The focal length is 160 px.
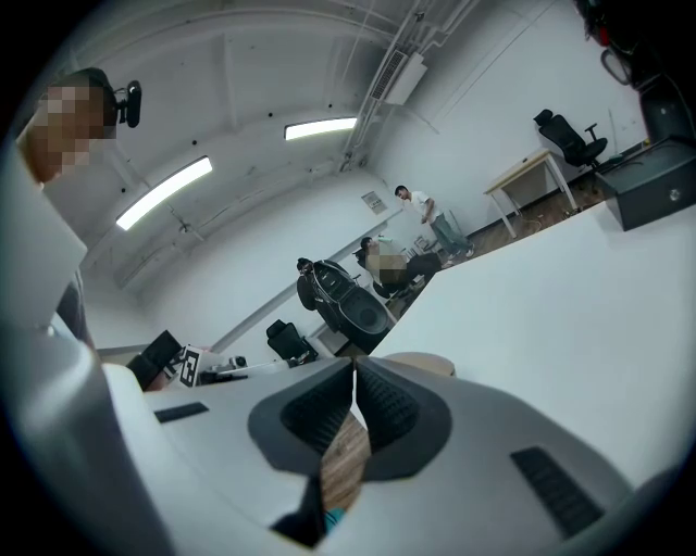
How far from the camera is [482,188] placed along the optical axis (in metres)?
2.324

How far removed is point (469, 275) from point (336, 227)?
286.0 cm

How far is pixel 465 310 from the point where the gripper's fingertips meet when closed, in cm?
40.6

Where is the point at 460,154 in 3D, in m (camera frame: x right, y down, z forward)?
(1.924, -2.167, 2.222)

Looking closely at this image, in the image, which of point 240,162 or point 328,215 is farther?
point 328,215

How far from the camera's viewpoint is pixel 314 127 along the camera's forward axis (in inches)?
65.48

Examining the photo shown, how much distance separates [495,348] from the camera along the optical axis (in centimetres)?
22.5

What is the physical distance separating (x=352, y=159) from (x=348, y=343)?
12.705 ft

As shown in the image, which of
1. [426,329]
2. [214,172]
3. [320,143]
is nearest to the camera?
[426,329]

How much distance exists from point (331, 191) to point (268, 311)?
103.81 inches

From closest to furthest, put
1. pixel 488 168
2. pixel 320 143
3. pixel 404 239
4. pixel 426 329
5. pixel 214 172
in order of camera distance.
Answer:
pixel 426 329 < pixel 214 172 < pixel 488 168 < pixel 320 143 < pixel 404 239

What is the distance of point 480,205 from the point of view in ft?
8.339

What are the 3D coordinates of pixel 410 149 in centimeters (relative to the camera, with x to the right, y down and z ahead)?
(118.7, -260.7, 278.5)

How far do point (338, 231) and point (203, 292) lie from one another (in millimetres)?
2554

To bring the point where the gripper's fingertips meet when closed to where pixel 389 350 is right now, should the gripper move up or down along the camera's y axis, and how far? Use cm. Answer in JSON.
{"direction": "down", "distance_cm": 17.4}

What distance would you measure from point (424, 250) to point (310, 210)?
2477 mm

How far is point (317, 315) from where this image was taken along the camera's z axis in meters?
2.678

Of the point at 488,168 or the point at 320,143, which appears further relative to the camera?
the point at 320,143

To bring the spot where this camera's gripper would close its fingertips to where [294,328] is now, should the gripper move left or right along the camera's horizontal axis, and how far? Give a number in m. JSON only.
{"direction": "left", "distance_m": 0.885}

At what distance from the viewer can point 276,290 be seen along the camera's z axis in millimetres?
2481

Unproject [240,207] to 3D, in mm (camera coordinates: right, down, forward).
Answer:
(-1889, -1151, 2351)

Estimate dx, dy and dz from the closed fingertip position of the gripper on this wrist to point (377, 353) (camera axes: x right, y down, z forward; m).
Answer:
(0.088, 0.196, 0.388)

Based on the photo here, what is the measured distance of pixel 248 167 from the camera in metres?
2.020

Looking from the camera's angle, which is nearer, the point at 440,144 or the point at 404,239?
the point at 440,144

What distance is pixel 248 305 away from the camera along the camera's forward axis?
7.451 ft

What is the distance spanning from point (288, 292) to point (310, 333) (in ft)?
3.580

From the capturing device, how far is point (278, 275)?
8.334 ft
